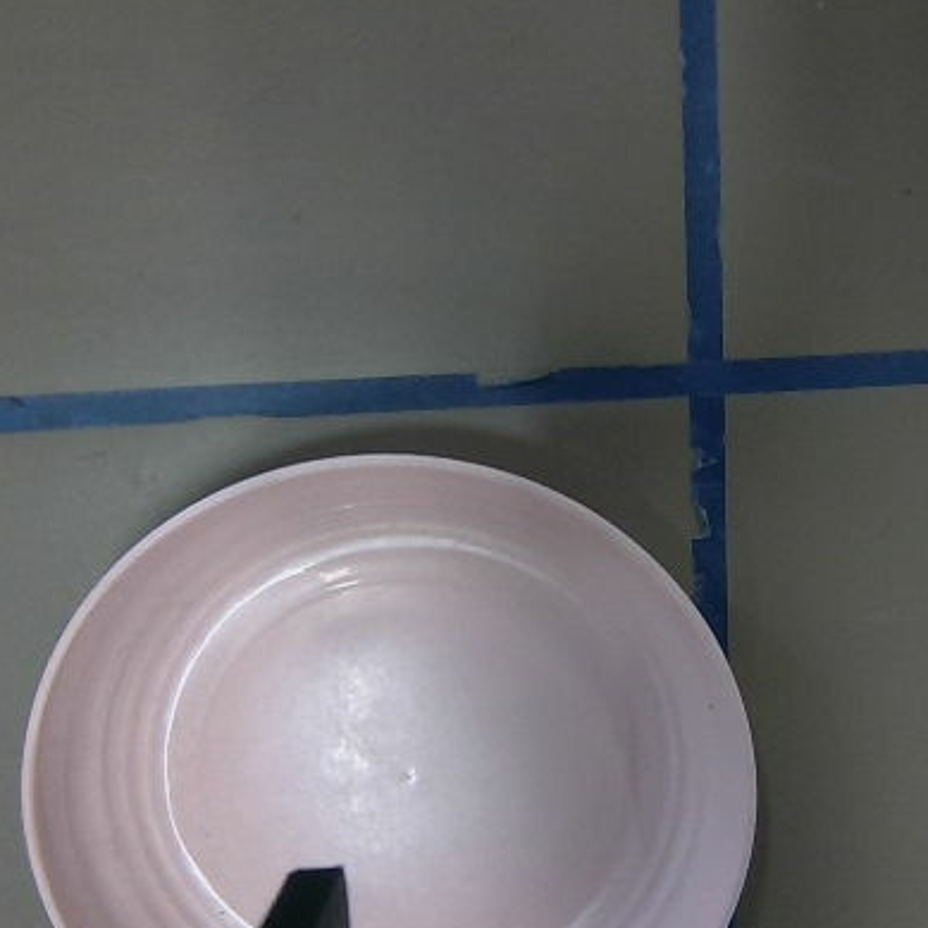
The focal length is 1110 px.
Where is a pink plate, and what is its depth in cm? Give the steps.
Position in the image: (404, 671)
Endpoints: (25, 757), (752, 757)
Size in the image = 752 - 25 = 727 px
True size ≈ 20.3 cm
Depth = focal length × true size / size in the image = 1110 × 20.3 / 727 = 31.0 cm
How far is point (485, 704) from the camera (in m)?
0.328
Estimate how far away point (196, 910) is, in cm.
33.1
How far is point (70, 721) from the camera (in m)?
0.307
